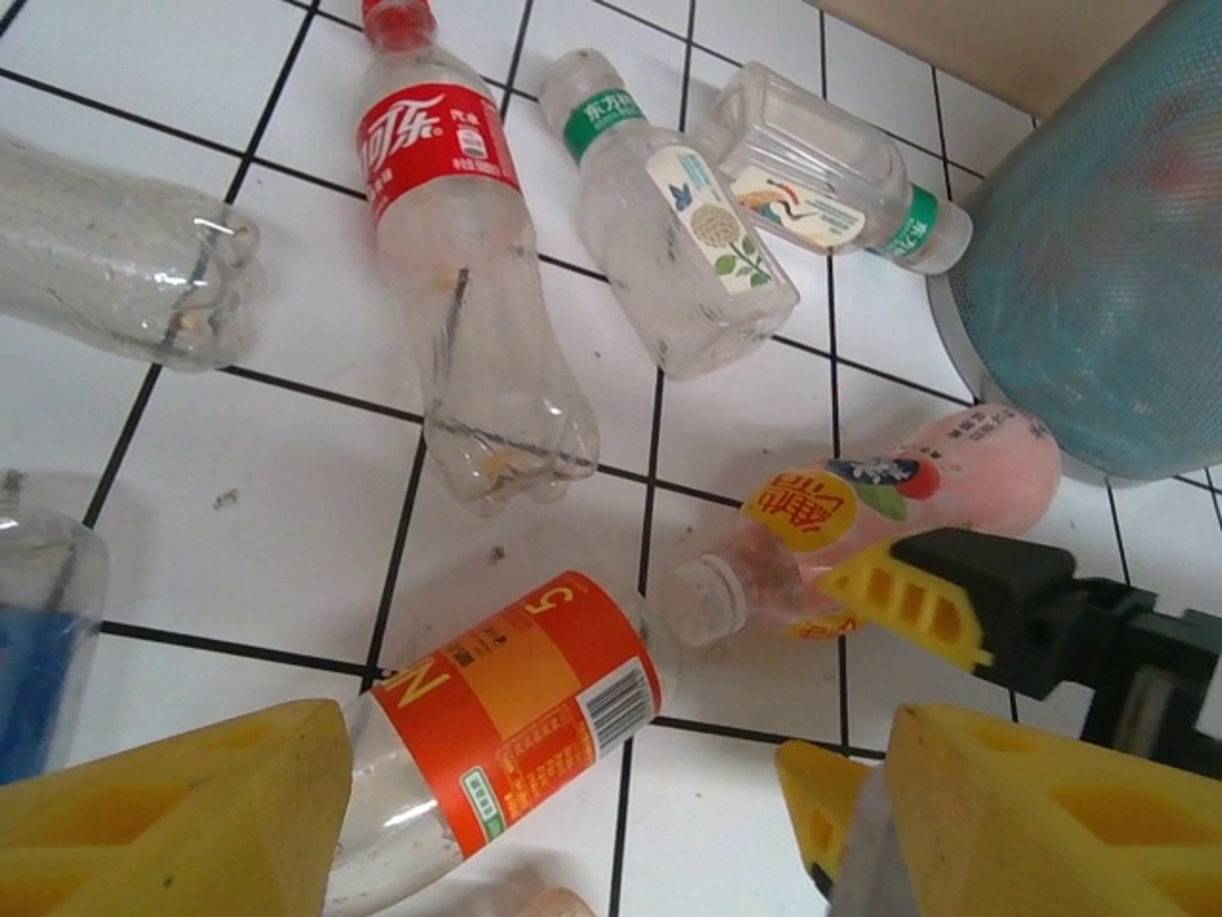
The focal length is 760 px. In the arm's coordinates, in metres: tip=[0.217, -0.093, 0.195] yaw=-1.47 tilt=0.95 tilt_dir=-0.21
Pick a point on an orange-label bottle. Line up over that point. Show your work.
Orange-label bottle: pixel (501, 730)
Spot straight below the gripper: (424, 774)
Gap right in the picture ≈ 0.019 m
Gap up in the picture ≈ 0.012 m
Picture right, in the arm's axes = (cos(yaw), sin(yaw)) = (cos(-1.47), sin(-1.47)) = (0.101, -0.995)
Picture up, in the arm's axes = (-sin(yaw), cos(yaw)) = (0.995, 0.101)
Move = gap right × picture right + gap up × picture up = 0.019 × (0.101, -0.995) + 0.012 × (0.995, 0.101) = (0.014, -0.018) m
Goal = tip + move = (0.217, -0.093) + (0.014, -0.018) = (0.231, -0.111) m
Distance to move = √(0.014² + (-0.018)²) = 0.023 m
Lined up before the move (within 0.02 m)? 0.023 ≥ 0.02, so no
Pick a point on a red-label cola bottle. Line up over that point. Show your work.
Red-label cola bottle: pixel (449, 249)
Spot straight below the gripper: (424, 774)
Gap right in the picture ≈ -0.009 m (as if seen from straight overhead; perspective puts the point's pixel right of the landing spot)
Gap up in the picture ≈ 0.178 m
Picture right, in the arm's axes = (cos(yaw), sin(yaw)) = (cos(-1.47), sin(-1.47)) = (0.101, -0.995)
Picture up, in the arm's axes = (-sin(yaw), cos(yaw)) = (0.995, 0.101)
Move = gap right × picture right + gap up × picture up = -0.009 × (0.101, -0.995) + 0.178 × (0.995, 0.101) = (0.176, 0.027) m
Goal = tip + move = (0.217, -0.093) + (0.176, 0.027) = (0.393, -0.066) m
Distance to move = √(0.176² + 0.027²) = 0.178 m
Lined up before the move (within 0.02 m)? 0.178 ≥ 0.02, so no
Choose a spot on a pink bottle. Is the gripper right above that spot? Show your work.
Pink bottle: pixel (869, 501)
Spot straight below the gripper: (424, 774)
Gap right in the picture ≈ 0.159 m
Gap up in the picture ≈ 0.102 m
Picture right, in the arm's axes = (cos(yaw), sin(yaw)) = (cos(-1.47), sin(-1.47)) = (0.101, -0.995)
Picture up, in the arm's axes = (-sin(yaw), cos(yaw)) = (0.995, 0.101)
Move = gap right × picture right + gap up × picture up = 0.159 × (0.101, -0.995) + 0.102 × (0.995, 0.101) = (0.118, -0.148) m
Goal = tip + move = (0.217, -0.093) + (0.118, -0.148) = (0.335, -0.241) m
Distance to move = √(0.118² + (-0.148)²) = 0.189 m
Lined up (within 0.02 m)? 0.189 ≥ 0.02, so no
